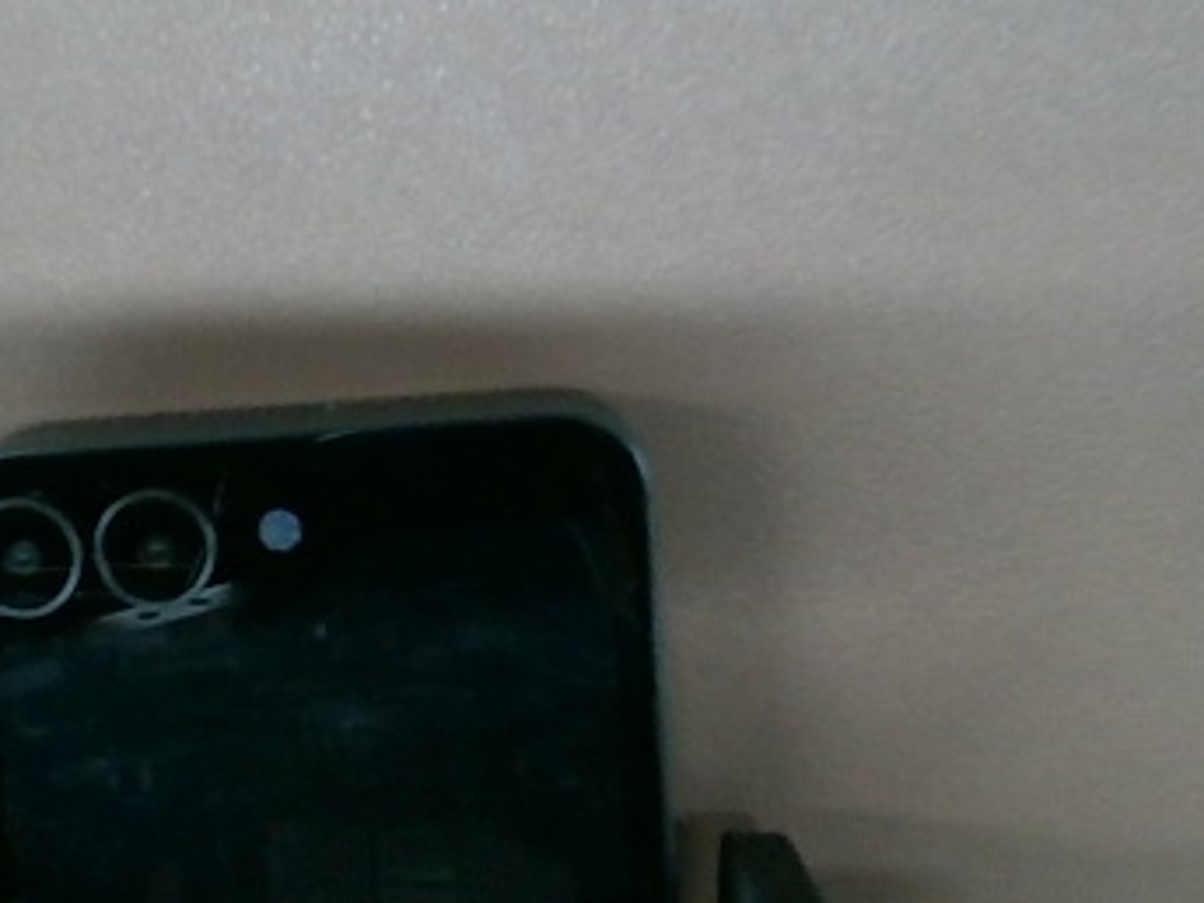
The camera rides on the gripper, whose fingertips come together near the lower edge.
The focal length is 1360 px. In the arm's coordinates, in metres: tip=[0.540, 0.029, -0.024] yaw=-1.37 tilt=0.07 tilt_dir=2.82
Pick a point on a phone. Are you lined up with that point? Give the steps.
Phone: at (306, 684)
Where the gripper would land: (321, 864)
Offset right in the image ~ 0.002 m
Offset up in the image ~ 0.035 m
Image right, in the arm's axes = (cos(yaw), sin(yaw)) = (cos(-1.37), sin(-1.37)) = (0.199, -0.980)
Image up, in the arm's axes = (-sin(yaw), cos(yaw)) = (0.980, 0.199)
Move = offset right * image right + offset up * image up = 0.002 * (0.199, -0.980) + 0.035 * (0.980, 0.199) = (0.035, 0.005) m
Goal = tip + move = (0.540, 0.029) + (0.035, 0.005) = (0.575, 0.034) m
Length of the move = sqrt(0.035**2 + 0.005**2) = 0.035 m
Lined up (within 0.02 m)? 0.035 >= 0.02, so no
